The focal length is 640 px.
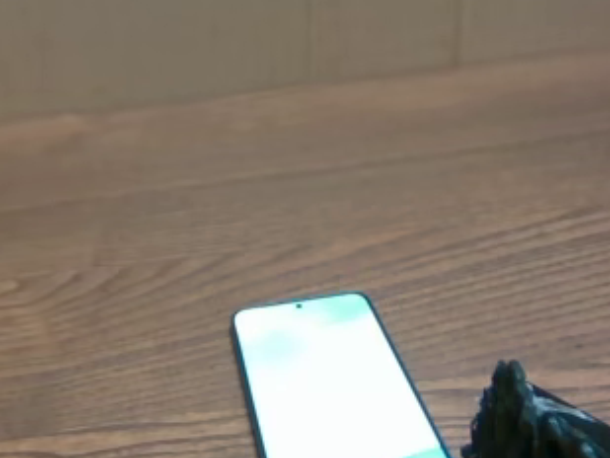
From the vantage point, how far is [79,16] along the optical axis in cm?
54.5

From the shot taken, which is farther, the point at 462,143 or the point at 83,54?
the point at 83,54

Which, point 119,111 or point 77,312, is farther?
point 119,111

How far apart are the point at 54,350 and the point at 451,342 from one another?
207 mm

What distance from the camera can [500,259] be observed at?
40.6 centimetres

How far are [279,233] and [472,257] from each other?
0.383ft

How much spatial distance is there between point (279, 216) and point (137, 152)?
15.5 centimetres

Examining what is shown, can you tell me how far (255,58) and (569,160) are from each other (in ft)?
0.92

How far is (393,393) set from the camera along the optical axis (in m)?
0.31

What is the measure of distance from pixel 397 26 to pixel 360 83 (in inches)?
2.52

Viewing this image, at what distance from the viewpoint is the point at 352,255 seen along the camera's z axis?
16.05 inches

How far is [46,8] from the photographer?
534 millimetres

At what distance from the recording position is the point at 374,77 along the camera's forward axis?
642mm

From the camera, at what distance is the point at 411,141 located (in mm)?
533

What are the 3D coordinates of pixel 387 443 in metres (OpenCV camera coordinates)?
(0.033, 0.089, 0.286)

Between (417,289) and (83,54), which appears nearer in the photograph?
(417,289)

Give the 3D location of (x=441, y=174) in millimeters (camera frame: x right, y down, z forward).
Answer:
(96, -40, 488)

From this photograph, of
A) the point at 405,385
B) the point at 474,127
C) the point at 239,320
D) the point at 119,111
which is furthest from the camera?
the point at 119,111

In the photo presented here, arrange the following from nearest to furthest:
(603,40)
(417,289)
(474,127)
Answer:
(417,289), (474,127), (603,40)

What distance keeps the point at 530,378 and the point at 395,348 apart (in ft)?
0.20

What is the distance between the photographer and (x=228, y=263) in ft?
1.31

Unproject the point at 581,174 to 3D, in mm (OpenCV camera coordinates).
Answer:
(189, -39, 487)

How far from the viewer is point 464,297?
378 millimetres
